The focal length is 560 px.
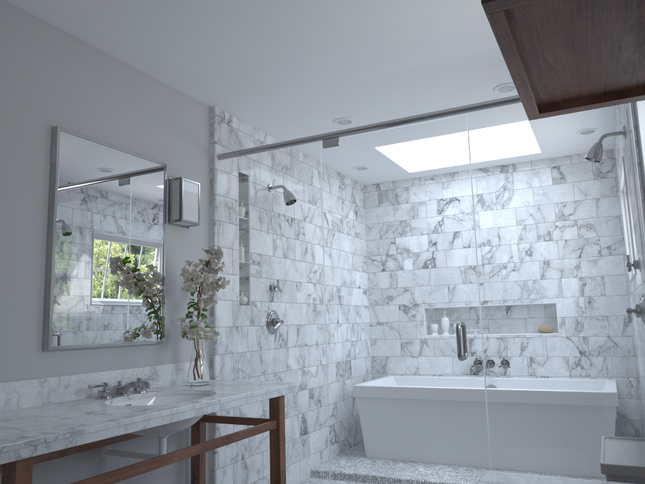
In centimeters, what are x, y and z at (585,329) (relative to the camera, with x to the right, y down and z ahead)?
(294, 98, 624)

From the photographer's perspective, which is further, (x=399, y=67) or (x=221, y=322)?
(x=221, y=322)

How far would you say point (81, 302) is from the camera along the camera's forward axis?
8.21 ft

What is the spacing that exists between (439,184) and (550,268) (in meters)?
1.90

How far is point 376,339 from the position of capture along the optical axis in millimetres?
6984

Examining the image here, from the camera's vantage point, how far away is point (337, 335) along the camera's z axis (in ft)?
21.6

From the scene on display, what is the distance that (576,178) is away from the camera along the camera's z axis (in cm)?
721

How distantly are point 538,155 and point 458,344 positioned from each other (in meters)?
5.51

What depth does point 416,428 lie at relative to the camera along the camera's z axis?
18.3ft

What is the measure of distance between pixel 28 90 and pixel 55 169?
13.8 inches

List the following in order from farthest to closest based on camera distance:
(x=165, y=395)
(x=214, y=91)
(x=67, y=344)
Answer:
1. (x=214, y=91)
2. (x=165, y=395)
3. (x=67, y=344)

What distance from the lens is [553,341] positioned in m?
6.23

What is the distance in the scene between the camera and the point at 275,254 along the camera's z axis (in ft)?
22.2

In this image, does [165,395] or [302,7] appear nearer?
[302,7]

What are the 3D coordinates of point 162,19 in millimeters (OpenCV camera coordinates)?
(-717, -1000, 2508)

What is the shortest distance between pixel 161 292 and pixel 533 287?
493 cm

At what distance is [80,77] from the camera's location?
8.68 feet

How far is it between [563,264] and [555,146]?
162cm

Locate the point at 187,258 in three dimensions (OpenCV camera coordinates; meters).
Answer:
(-0.78, 0.09, 3.21)

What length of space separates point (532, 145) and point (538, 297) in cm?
216

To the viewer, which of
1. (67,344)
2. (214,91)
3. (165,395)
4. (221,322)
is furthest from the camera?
(221,322)

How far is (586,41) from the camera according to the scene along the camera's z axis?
113 centimetres
